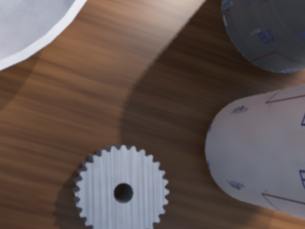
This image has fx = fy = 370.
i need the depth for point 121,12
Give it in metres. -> Roughly 0.180 metres.
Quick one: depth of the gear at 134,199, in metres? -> Roughly 0.156 metres.
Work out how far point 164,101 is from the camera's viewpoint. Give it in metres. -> Roughly 0.183 metres.
